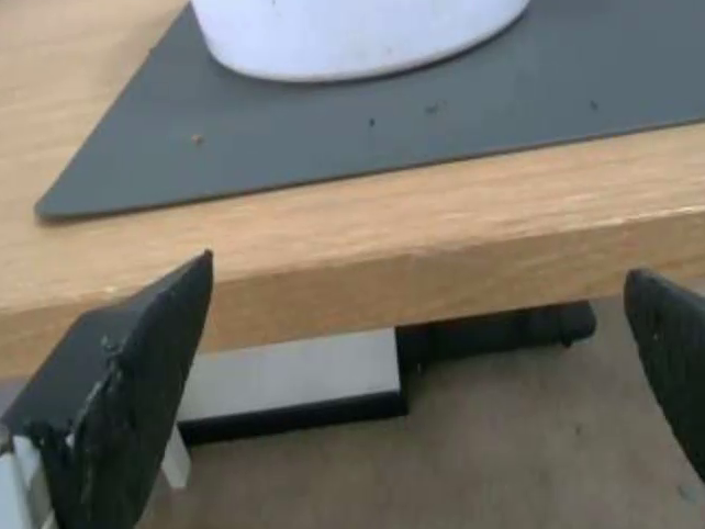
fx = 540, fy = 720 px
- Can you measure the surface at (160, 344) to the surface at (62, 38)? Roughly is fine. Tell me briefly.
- About 390 mm apart.
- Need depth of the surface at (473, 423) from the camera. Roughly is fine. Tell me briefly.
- Somewhere near 1091 mm.
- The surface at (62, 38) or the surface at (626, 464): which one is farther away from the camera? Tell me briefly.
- Looks like the surface at (626, 464).
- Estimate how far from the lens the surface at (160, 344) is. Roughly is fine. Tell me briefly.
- About 103 mm from the camera.
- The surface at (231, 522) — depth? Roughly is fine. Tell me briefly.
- Roughly 1036 mm.
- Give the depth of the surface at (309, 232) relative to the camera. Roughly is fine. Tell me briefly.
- 195 mm from the camera.
